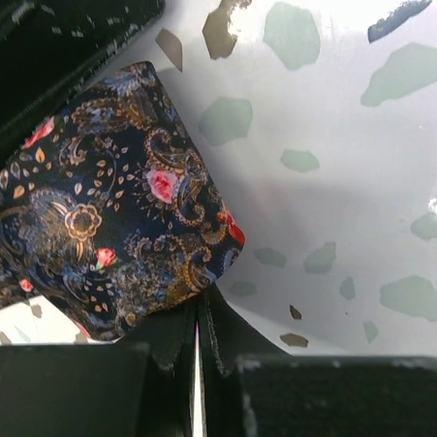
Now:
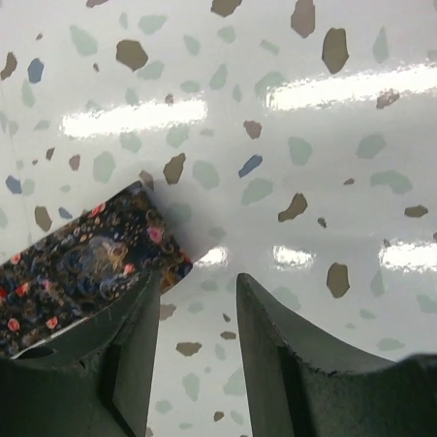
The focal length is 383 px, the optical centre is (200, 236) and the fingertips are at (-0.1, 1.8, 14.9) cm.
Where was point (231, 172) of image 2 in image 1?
[348, 31]
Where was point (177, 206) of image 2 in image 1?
[224, 107]
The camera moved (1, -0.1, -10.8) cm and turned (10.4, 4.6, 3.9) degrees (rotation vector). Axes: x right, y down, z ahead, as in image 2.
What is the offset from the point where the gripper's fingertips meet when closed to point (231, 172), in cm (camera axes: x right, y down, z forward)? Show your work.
Same point in image 1: (348, 31)
Lens distortion: small
Without the rotation = (348, 31) rotated by (-10.4, -4.6, -3.9) degrees = (294, 110)
Disparity in x = 294 − 231 = 63 px
Pixels from centre = 294 − 200 = 94 px
Depth = (focal length × move right − pixels from centre × move ahead) / disparity = (383 × 1 − 94 × (-10.8)) / 63 = (383 − (-1015.2)) / 63 = 1398.2 / 63 = 22.2 cm
Right of the camera = (x − centre x) × depth / focal length = (231 − 200) × 22.2 / 383 = 1.8 cm
Down from the camera = (y − centre y) × depth / focal length = (172 − 236) × 22.2 / 383 = -3.7 cm
Offset = (right, down, depth) − fingertips = (1.8, -3.7, 22.2) − (-0.1, 1.8, 14.9) = (1.9, -5.5, 7.3) cm
Between the fingers? no
